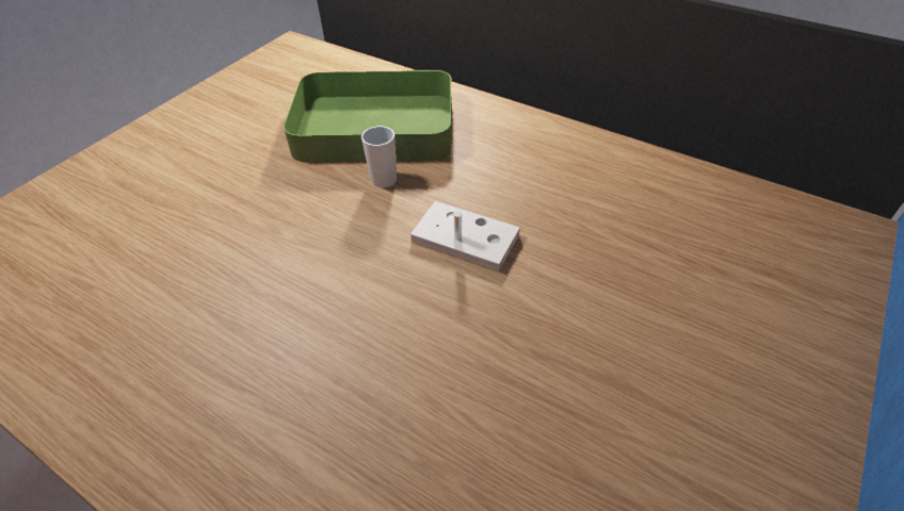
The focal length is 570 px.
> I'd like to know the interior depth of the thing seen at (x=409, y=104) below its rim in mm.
57
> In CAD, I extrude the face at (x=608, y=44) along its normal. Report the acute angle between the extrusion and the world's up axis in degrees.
90
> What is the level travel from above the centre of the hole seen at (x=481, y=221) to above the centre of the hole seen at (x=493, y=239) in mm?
42
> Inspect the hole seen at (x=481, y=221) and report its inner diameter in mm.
19
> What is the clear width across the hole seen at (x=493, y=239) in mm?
21
